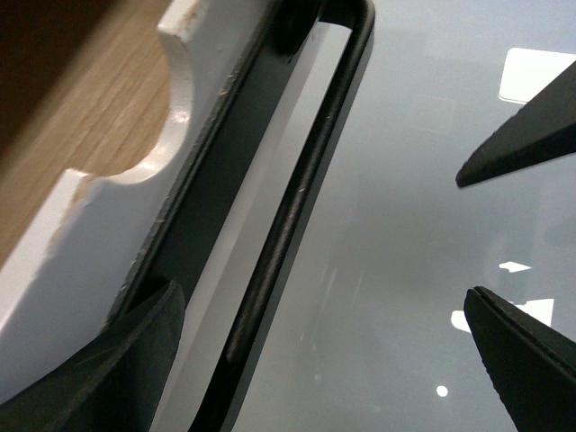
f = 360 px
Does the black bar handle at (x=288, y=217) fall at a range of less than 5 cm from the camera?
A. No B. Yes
A
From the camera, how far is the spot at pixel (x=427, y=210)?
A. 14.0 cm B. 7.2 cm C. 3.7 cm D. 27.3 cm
D
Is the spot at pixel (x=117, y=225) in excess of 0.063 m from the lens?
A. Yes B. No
A
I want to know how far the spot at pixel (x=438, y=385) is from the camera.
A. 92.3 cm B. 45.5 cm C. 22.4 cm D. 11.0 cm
C
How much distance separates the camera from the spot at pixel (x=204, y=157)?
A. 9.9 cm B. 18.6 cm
A
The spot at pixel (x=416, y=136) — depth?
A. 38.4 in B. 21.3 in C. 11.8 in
C
